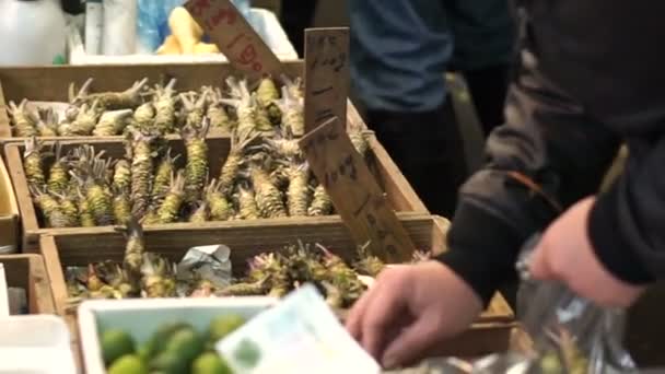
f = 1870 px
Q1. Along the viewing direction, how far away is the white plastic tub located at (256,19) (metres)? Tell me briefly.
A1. 2.94 m.

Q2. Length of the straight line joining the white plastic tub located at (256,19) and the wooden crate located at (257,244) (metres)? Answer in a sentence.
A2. I get 0.84 m.

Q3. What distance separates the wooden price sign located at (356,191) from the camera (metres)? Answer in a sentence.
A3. The wooden price sign located at (356,191) sits about 2.14 m away.

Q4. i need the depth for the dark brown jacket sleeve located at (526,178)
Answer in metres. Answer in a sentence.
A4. I'd say 1.77 m.

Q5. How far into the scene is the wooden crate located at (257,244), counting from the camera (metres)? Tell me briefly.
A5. About 2.16 m.

